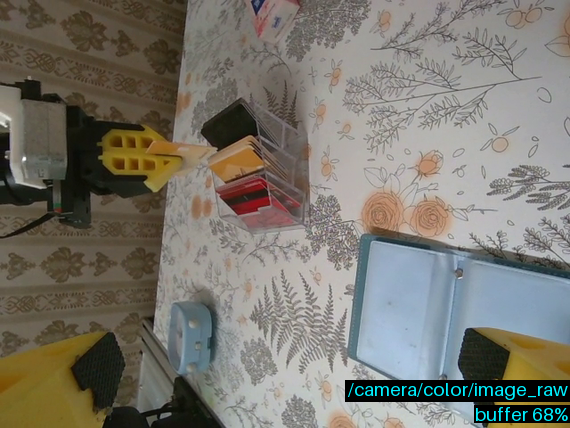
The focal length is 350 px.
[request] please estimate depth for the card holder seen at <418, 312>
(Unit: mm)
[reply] 239
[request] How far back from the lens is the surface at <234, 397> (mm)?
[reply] 440
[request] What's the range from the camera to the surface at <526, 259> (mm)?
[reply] 200
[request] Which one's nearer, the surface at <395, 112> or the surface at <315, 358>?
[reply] surface at <395, 112>
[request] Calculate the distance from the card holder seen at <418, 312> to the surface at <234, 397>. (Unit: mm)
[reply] 305
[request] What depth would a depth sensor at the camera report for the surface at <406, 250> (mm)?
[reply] 250
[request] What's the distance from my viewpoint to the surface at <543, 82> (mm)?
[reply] 198
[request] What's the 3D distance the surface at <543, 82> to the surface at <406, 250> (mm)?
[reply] 130
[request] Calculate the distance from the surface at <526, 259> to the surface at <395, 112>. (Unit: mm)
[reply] 141
